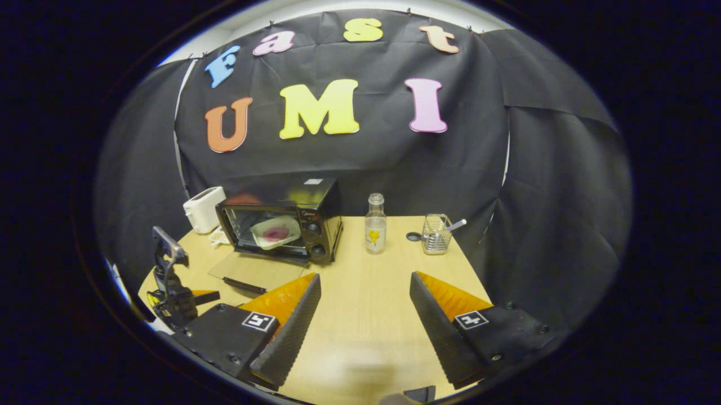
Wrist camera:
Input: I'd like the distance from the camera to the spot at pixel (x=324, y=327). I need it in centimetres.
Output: 28 cm
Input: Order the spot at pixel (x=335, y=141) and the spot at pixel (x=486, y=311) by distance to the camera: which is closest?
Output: the spot at pixel (x=486, y=311)
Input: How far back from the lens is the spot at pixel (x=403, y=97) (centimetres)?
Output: 61 cm
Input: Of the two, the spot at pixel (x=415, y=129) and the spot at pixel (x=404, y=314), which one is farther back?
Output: the spot at pixel (x=415, y=129)
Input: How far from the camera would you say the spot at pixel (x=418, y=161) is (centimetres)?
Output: 73 cm
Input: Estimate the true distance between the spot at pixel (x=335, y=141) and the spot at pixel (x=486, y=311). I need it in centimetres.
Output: 76 cm
